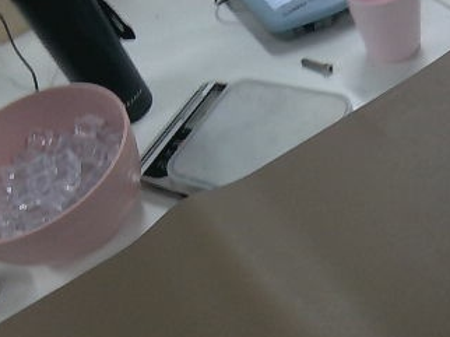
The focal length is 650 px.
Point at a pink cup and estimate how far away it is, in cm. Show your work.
Pixel: (386, 7)
Endpoints: (350, 9), (419, 9)
Size in pixels = 419 - 350 = 69 px
True size ≈ 6.2 cm
Distance from the camera = focal length · true size / size in pixels = 650 · 6.2 / 69 = 58.4 cm
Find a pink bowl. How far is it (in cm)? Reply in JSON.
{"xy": [31, 171], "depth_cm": 57.8}
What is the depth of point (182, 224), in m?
0.428
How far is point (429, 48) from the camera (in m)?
0.615
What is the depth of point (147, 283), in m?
0.410
